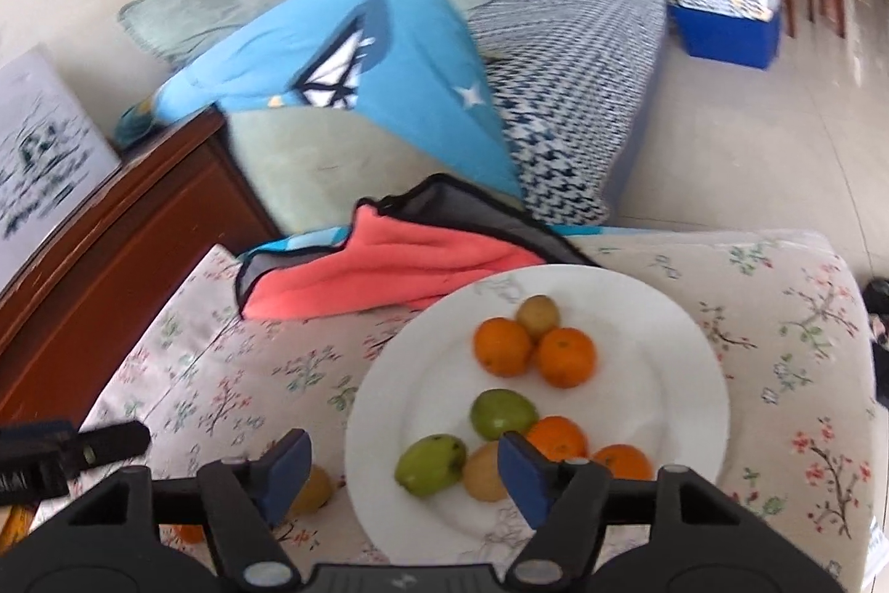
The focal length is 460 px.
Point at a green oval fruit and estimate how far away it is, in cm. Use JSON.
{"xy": [495, 413], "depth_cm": 21.3}
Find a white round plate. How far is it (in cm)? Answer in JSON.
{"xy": [656, 391], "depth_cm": 20.6}
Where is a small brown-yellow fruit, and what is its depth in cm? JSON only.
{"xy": [536, 315], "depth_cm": 24.5}
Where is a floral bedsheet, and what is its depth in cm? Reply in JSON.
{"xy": [218, 385], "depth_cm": 36.9}
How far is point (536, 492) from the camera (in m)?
0.09
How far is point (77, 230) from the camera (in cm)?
34.5
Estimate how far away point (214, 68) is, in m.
0.40
